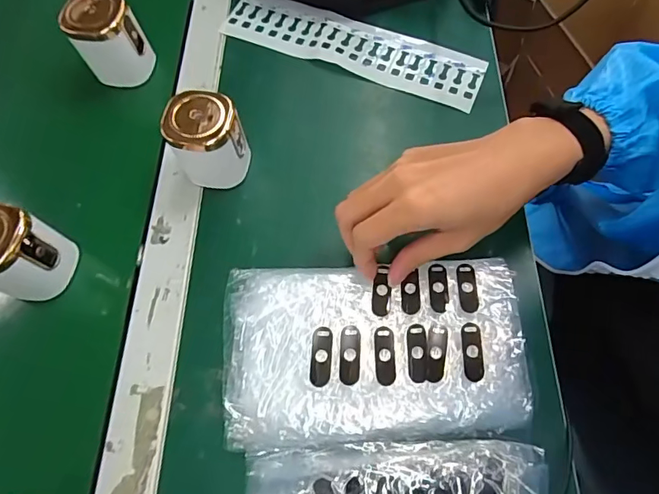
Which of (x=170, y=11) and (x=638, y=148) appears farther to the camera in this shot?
(x=170, y=11)

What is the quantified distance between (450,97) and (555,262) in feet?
0.666

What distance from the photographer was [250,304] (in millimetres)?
367

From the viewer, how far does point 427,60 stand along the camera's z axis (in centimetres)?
48.3

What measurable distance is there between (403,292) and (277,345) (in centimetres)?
10.1

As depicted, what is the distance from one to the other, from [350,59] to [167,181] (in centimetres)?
22.4

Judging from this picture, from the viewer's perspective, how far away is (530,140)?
1.011 ft

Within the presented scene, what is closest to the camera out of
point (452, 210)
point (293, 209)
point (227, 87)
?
point (452, 210)

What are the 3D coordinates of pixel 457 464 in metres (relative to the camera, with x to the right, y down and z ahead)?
(0.090, 0.150, 0.325)

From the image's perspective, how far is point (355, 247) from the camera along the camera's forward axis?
0.341 m

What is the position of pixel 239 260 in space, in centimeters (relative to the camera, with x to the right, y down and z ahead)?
(-7.7, 1.0, 42.2)

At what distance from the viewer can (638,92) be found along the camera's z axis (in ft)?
1.006

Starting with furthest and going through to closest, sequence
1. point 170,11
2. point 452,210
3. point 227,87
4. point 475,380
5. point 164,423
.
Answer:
point 170,11 → point 227,87 → point 164,423 → point 475,380 → point 452,210

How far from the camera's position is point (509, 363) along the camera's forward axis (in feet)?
1.090

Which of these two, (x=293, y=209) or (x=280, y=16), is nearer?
(x=293, y=209)

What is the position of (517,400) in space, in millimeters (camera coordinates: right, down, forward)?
(136, 110, 327)

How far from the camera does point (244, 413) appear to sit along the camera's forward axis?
0.343 metres

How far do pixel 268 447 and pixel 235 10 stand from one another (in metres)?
0.461

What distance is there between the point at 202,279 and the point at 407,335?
0.182 m

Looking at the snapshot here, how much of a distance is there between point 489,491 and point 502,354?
0.090 m

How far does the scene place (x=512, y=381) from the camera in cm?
32.9

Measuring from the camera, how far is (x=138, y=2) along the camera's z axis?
3.778ft

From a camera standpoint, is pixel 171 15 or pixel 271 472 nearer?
pixel 271 472
